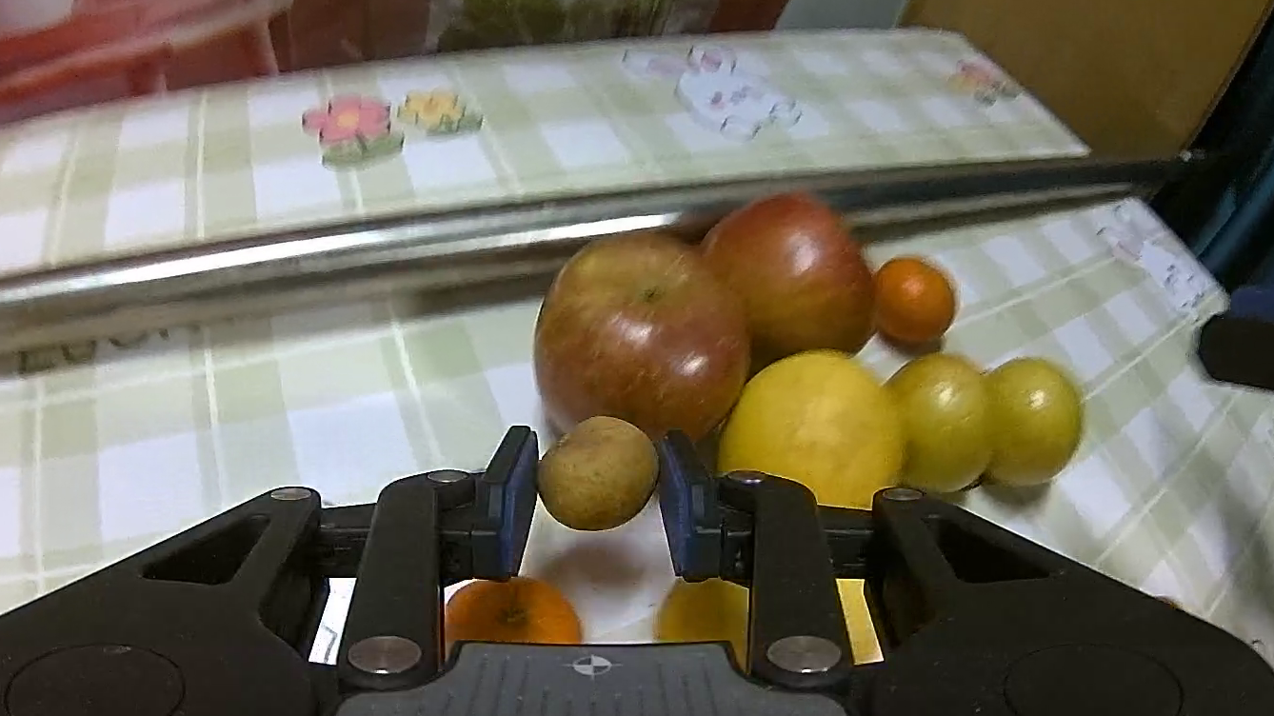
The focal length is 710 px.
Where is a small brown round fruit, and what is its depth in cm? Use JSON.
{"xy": [598, 472], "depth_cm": 13.8}
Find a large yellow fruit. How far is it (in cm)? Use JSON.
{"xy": [812, 428], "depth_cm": 17.9}
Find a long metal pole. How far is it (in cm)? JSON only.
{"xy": [320, 261], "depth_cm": 21.9}
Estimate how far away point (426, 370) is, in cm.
22.4
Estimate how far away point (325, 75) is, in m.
0.332
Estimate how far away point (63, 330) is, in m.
0.187
